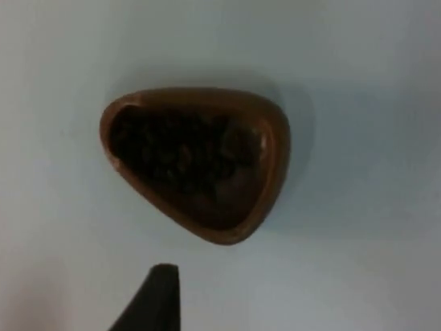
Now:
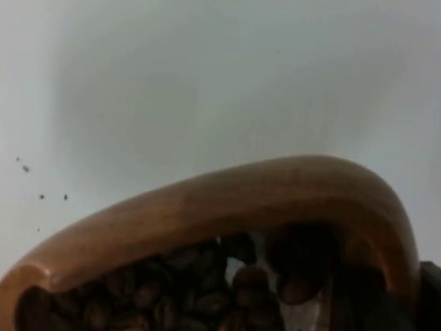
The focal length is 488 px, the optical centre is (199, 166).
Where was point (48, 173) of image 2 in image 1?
[109, 200]
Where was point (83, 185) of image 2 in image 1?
[133, 207]
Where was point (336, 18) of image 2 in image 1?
[289, 84]
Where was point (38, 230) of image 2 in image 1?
[103, 242]
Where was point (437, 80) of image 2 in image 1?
[360, 117]
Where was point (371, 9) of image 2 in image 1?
[310, 76]
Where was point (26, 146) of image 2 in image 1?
[95, 183]
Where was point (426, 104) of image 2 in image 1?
[355, 133]
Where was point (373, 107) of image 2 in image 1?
[321, 138]
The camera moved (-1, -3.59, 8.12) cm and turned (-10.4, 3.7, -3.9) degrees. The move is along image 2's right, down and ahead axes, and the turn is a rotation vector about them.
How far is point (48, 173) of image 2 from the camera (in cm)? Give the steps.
Match in image 1: (109, 200)
Lens distortion: small
Corrected for the turn = (109, 200) rotated by (10.4, -3.7, 3.9) degrees = (76, 104)
Disparity in y = 104 - 173 = -69 px
Pixels from centre = 104 - 166 = -62 px
Depth = (focal length * move down - pixels from centre * move ahead) / disparity = (488 * (-3.59) - (-62) * 8.12) / (-69) = (-1751.92 - (-503.44)) / (-69) = -1248.48 / (-69) = 18.1 cm
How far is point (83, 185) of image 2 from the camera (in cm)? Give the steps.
Match in image 1: (133, 207)
Lens distortion: small
Corrected for the turn = (133, 207) rotated by (10.4, -3.7, 3.9) degrees = (101, 112)
Disparity in y = 112 - 185 = -73 px
Pixels from centre = 112 - 166 = -54 px
Depth = (focal length * move down - pixels from centre * move ahead) / disparity = (488 * (-3.59) - (-54) * 8.12) / (-73) = (-1751.92 - (-438.48)) / (-73) = -1313.44 / (-73) = 18.0 cm
